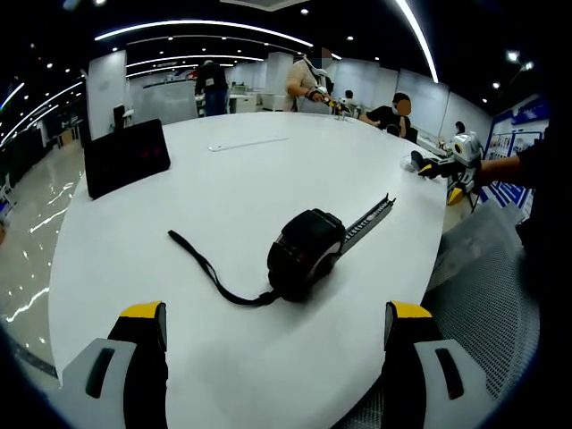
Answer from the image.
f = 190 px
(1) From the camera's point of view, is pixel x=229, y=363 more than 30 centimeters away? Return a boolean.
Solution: False
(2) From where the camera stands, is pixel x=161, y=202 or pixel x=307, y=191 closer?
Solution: Pixel x=161, y=202.
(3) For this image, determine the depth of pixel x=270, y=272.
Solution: 18.2 centimeters.
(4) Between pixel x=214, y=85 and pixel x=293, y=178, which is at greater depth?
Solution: Pixel x=214, y=85.
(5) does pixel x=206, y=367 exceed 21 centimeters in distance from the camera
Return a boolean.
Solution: False
